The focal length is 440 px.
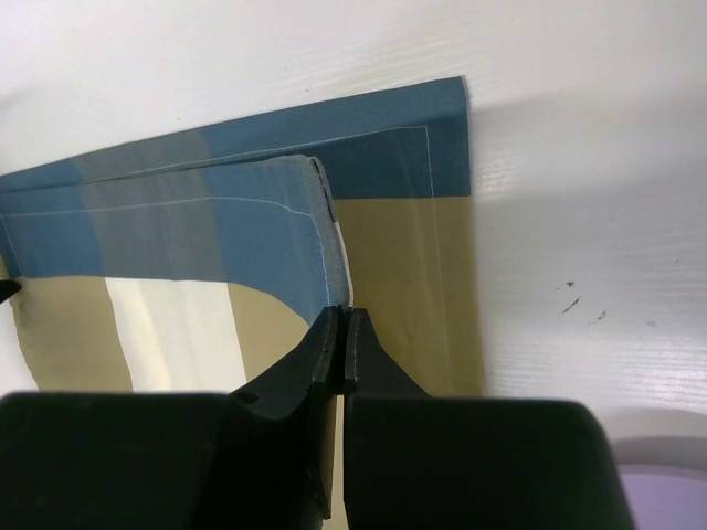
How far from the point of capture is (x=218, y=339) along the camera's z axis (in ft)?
1.07

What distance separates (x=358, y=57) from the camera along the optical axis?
0.23 metres

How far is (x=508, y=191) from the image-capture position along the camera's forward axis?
0.715ft

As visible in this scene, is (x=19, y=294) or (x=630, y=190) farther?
(x=19, y=294)

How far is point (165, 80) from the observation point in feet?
0.93

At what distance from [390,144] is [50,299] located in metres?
0.36

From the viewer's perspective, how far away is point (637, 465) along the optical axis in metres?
0.22

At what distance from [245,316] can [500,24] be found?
0.24 metres

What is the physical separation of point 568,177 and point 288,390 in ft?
0.59

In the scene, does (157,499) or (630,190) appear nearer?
(157,499)

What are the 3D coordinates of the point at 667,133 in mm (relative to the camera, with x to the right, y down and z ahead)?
(132, -56, 186)

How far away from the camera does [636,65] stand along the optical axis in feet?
0.60

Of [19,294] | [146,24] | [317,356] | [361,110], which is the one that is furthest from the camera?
[19,294]

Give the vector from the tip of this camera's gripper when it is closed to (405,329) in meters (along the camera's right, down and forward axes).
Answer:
(0.031, 0.021, 0.109)

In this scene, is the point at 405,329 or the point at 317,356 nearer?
the point at 317,356

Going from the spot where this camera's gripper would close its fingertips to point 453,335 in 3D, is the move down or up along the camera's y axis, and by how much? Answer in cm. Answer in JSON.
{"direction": "down", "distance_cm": 2.3}

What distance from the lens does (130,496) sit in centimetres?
2.9

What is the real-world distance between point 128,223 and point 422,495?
359 millimetres

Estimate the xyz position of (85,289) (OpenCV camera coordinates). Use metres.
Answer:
(-0.243, 0.025, 0.376)

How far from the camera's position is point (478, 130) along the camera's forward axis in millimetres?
216

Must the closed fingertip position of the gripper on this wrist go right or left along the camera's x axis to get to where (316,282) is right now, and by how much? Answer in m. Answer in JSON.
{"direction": "left", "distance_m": 0.023}

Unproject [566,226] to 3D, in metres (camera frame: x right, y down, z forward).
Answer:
(0.099, -0.017, 0.211)

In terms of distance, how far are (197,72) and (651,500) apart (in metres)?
0.36

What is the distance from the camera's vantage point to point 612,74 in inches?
7.40

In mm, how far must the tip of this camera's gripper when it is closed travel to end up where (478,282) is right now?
111

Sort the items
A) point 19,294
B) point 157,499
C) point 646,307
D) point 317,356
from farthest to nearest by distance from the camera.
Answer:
point 19,294 → point 646,307 → point 317,356 → point 157,499

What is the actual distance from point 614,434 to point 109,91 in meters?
0.39
